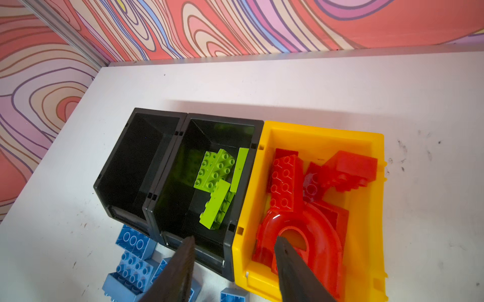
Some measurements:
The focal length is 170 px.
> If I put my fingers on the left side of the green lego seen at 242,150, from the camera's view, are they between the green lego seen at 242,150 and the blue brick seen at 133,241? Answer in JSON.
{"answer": "yes"}
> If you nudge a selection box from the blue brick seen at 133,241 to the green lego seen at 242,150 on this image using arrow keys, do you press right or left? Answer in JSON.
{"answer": "right"}
